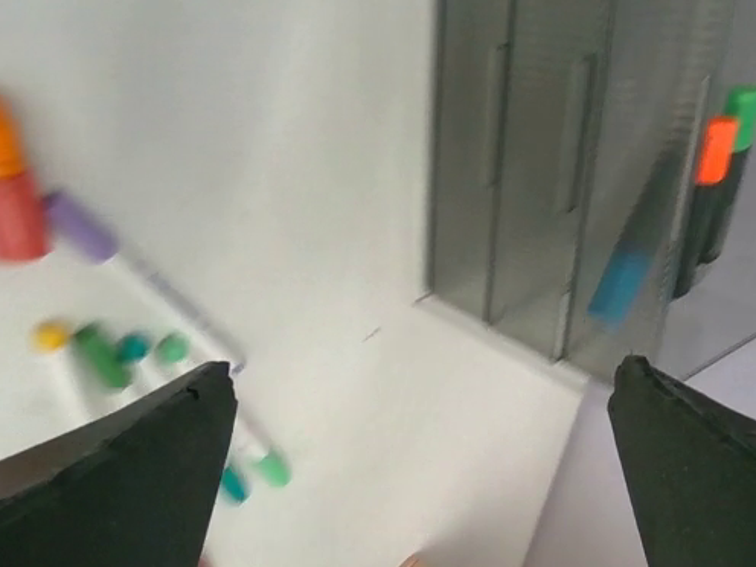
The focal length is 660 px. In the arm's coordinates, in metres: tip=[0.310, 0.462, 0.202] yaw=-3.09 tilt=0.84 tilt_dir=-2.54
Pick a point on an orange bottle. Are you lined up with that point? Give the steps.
Orange bottle: at (11, 217)
Going straight down, the gripper lands at: (118, 191)
Offset right in the image ≈ -0.044 m
Offset up in the image ≈ 0.005 m (as if seen from straight overhead; perspective puts the point's pixel below the landing spot)
Image right, in the arm's axes = (cos(yaw), sin(yaw)) = (cos(-3.09), sin(-3.09)) = (-0.999, -0.052)
Image up, in the arm's axes = (-sin(yaw), cos(yaw)) = (0.052, -0.999)
Move = offset right × image right + offset up × image up = -0.044 × (-0.999, -0.052) + 0.005 × (0.052, -0.999) = (0.044, -0.003) m
Goal = tip + move = (0.310, 0.462) + (0.044, -0.003) = (0.354, 0.459) m
Length of the move = √(0.044² + (-0.003)²) = 0.044 m
Lined up (within 0.02 m)? 0.044 ≥ 0.02, so no
